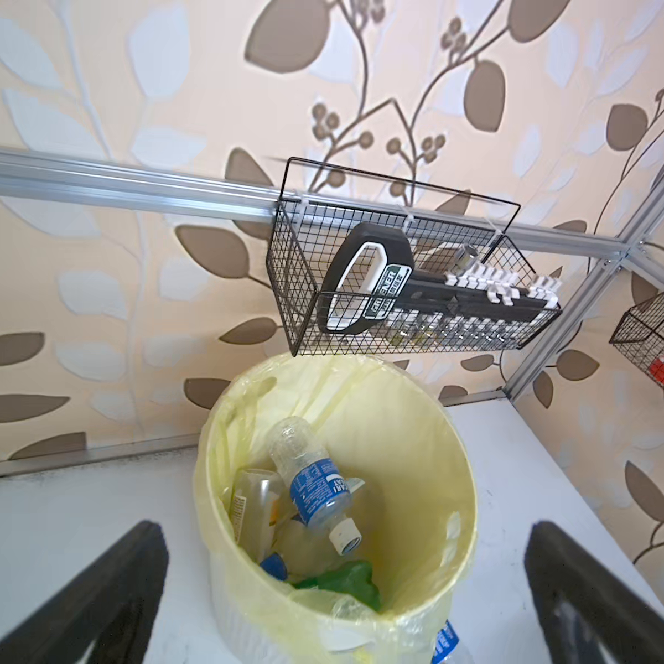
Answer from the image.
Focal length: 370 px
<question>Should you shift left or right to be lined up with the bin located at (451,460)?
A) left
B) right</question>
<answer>B)</answer>
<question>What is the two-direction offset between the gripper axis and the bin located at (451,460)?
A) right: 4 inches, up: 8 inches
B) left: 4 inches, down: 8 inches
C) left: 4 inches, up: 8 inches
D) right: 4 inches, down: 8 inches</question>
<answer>D)</answer>
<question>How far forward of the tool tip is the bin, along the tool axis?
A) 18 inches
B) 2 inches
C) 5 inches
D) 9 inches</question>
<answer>D)</answer>
